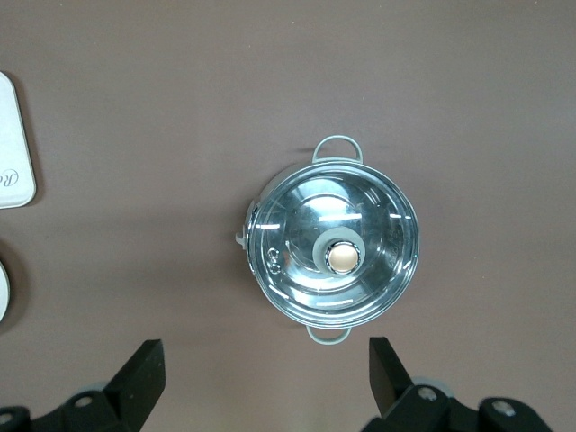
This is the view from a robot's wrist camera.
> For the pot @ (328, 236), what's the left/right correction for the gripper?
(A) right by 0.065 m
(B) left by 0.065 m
A
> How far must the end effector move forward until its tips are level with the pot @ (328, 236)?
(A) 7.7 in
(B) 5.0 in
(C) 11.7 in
C
